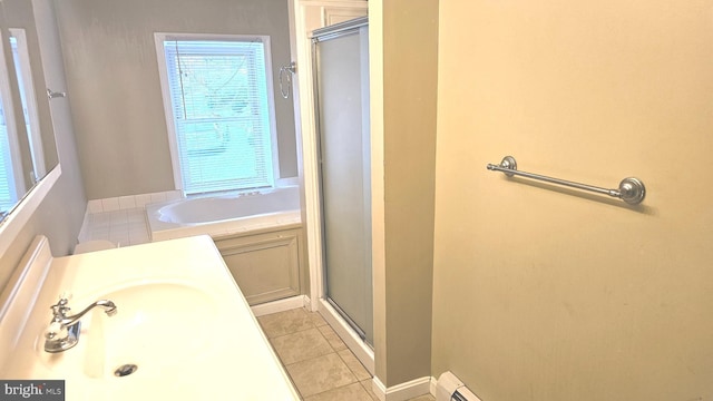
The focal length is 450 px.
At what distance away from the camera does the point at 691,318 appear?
1.05 meters

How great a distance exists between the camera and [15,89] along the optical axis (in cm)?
125

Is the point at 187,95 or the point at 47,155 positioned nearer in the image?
the point at 47,155

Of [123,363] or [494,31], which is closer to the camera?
[123,363]

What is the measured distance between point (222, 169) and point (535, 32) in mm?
3245

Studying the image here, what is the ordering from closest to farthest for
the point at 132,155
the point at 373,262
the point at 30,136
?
the point at 30,136
the point at 373,262
the point at 132,155

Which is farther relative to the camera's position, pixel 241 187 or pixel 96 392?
pixel 241 187

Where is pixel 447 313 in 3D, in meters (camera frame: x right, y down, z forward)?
(0.39, 0.48, 1.93)

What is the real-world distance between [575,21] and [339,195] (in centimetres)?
151

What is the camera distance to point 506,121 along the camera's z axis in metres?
1.50

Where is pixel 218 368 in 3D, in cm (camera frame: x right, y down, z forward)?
(-28, 34, 91)

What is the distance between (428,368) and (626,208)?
1.25 meters

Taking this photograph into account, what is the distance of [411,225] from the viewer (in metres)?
1.88

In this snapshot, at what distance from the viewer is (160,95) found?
3650 millimetres

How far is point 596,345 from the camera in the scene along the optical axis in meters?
1.30

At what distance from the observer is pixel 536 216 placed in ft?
4.72

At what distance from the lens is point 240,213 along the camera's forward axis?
156 inches

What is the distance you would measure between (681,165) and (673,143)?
2.1 inches

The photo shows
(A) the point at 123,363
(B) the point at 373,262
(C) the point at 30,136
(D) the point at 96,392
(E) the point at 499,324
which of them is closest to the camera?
(D) the point at 96,392

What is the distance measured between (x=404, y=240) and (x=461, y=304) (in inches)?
13.7

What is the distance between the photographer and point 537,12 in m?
1.33

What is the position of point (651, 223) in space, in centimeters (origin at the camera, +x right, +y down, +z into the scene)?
(72, 6, 111)

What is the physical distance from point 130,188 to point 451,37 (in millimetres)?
3002
